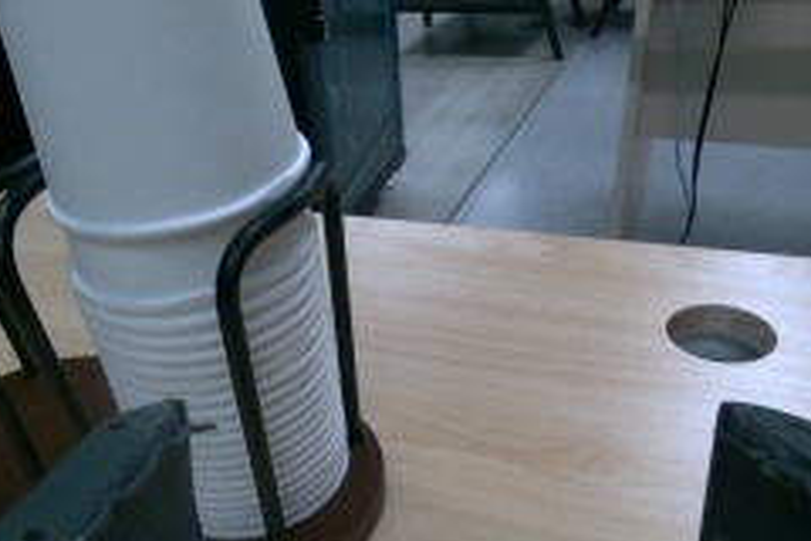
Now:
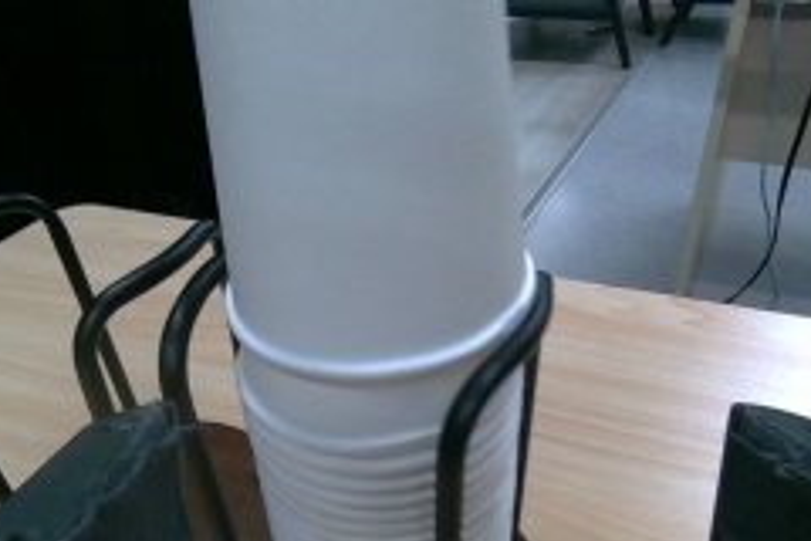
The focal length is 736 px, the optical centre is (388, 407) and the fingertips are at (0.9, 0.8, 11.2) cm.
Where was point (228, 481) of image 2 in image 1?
[83, 394]
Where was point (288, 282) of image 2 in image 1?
[81, 152]
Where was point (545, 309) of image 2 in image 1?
[312, 185]
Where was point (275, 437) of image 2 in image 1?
[94, 308]
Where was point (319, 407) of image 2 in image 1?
[121, 271]
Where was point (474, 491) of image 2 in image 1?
[272, 349]
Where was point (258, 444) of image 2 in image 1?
[87, 322]
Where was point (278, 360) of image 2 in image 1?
[82, 229]
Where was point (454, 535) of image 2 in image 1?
[250, 385]
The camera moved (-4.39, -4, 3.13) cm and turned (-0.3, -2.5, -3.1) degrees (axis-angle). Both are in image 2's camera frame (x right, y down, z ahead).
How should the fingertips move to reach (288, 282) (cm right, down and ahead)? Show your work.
Same point in image 1: (81, 152)
Lens distortion: small
Corrected for the turn = (81, 152) rotated by (0.3, 2.5, 3.1) degrees = (132, 137)
Shift in x = 132 - 288 = -156 px
Pixels from centre = 132 - 388 = -256 px
Depth = (focal length * move right - pixels from centre * move ahead) / shift = (736 * (-4.39) - (-256) * 3.13) / (-156) = (-3231.04 - (-801.28)) / (-156) = -2429.76 / (-156) = 15.6 cm
Right of the camera = (x - centre x) * depth / focal length = (288 - 388) * 15.6 / 736 = -2.1 cm
Down from the camera = (y - centre y) * depth / focal length = (282 - 407) * 15.6 / 736 = -2.6 cm
From the fingertips = (right, down, depth) - fingertips = (-2.1, -2.6, 15.6) - (0.9, 0.8, 11.2) = (-3.0, -3.4, 4.4) cm
Between the fingers? no
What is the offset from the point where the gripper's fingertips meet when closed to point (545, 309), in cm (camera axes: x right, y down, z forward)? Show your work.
Same point in image 1: (312, 185)
Lens distortion: small
Corrected for the turn = (312, 185) rotated by (0.3, 2.5, 3.1) degrees = (356, 179)
Shift in x = 356 - 545 = -189 px
Pixels from centre = 356 - 388 = -32 px
Depth = (focal length * move right - pixels from centre * move ahead) / shift = (736 * (-4.39) - (-32) * 3.13) / (-189) = (-3231.04 - (-100.16)) / (-189) = -3130.88 / (-189) = 16.6 cm
Right of the camera = (x - centre x) * depth / focal length = (545 - 388) * 16.6 / 736 = 3.5 cm
Down from the camera = (y - centre y) * depth / focal length = (309 - 407) * 16.6 / 736 = -2.2 cm
From the fingertips = (right, down, depth) - fingertips = (3.5, -2.2, 16.6) - (0.9, 0.8, 11.2) = (2.6, -3.0, 5.4) cm
Between the fingers? no
